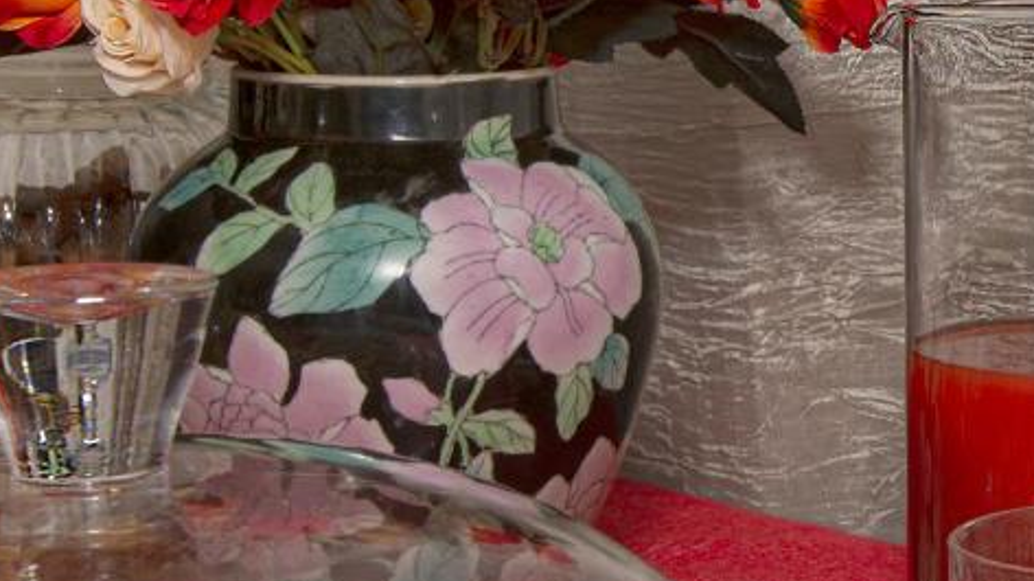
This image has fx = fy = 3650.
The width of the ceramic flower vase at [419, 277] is 16.4 centimeters.
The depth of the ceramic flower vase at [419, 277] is 115.8 centimeters.
